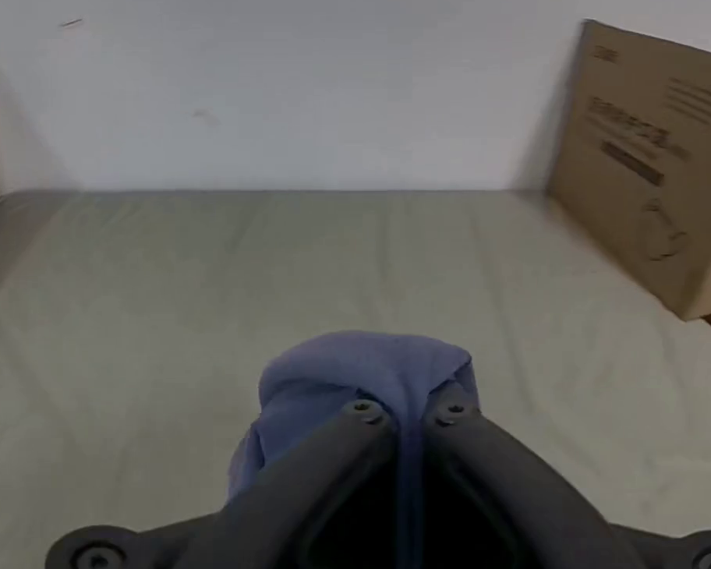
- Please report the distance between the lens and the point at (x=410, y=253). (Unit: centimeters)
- 84 centimeters.
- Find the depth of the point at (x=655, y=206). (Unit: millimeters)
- 756 millimeters.
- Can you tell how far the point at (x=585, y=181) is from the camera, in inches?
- 38 inches.
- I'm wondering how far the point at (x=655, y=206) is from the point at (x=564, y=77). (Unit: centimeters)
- 45 centimeters.
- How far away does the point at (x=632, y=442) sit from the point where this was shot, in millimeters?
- 495 millimeters.
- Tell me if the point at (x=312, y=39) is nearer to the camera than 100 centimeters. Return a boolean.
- True
